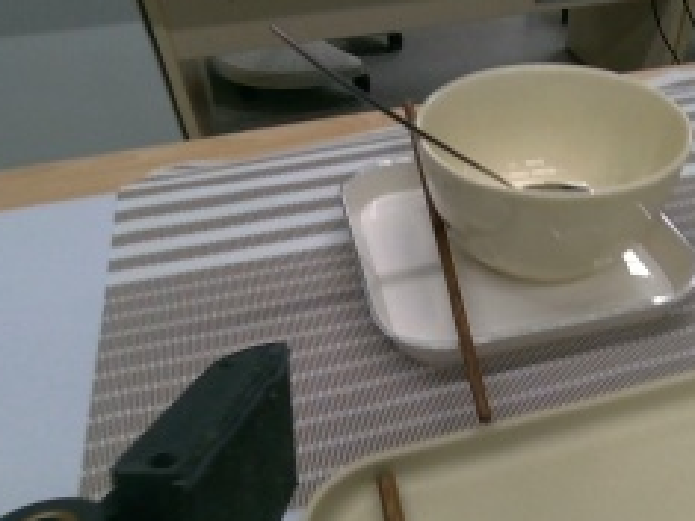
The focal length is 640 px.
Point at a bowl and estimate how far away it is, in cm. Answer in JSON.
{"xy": [557, 122], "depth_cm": 32.9}
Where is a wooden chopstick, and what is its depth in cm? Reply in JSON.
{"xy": [486, 412], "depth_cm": 23.1}
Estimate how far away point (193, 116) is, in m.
1.35
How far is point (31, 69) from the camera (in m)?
1.20
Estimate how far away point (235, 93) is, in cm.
184.5
